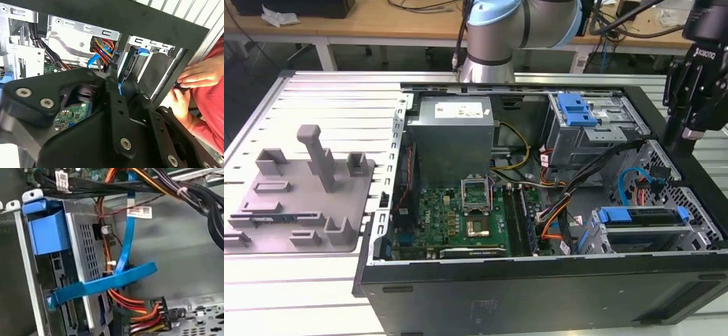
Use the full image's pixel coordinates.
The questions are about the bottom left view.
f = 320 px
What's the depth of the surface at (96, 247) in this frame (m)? It's roughly 0.287 metres from the lens.
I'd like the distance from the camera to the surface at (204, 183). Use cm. That's 33.9 centimetres.
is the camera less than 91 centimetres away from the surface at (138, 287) Yep.
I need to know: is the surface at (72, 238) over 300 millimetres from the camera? Nope.
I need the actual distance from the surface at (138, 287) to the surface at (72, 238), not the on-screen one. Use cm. Close to 16.6 centimetres.
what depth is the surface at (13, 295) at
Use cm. Roughly 31.4 centimetres.
